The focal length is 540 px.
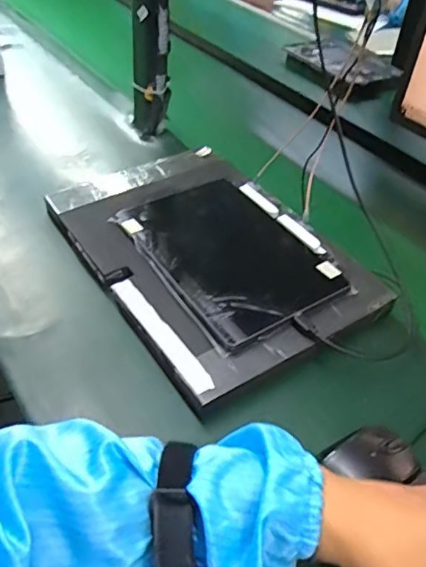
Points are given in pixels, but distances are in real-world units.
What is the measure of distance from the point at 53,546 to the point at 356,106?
41.18 inches

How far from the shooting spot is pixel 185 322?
0.55 m

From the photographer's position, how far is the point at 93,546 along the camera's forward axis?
0.31 meters

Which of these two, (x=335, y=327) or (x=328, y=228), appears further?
(x=328, y=228)

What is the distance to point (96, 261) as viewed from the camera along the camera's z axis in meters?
0.62

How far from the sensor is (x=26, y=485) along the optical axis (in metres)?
0.31

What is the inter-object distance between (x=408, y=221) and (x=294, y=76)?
0.52 m

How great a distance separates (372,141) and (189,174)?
1.922 ft

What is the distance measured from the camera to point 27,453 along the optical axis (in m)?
0.32

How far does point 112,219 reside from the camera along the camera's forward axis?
652mm

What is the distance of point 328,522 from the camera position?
0.34 m

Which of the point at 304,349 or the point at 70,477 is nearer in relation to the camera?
the point at 70,477

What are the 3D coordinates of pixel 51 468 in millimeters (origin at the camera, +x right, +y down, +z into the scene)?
(-91, 105, 314)

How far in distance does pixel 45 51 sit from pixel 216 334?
0.81 metres

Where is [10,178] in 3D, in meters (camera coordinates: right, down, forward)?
(-0.289, -0.151, 0.770)

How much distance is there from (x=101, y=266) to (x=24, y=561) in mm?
358

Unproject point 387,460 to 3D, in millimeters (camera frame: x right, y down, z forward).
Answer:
(145, 146, 447)

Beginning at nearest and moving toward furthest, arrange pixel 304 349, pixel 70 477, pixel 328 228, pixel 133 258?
pixel 70 477
pixel 304 349
pixel 133 258
pixel 328 228

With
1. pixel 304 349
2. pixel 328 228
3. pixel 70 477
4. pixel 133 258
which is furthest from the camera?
pixel 328 228

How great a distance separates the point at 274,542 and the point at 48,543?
12.9cm

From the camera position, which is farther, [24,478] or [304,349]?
[304,349]

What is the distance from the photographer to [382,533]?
0.34 m

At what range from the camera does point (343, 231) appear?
994 mm
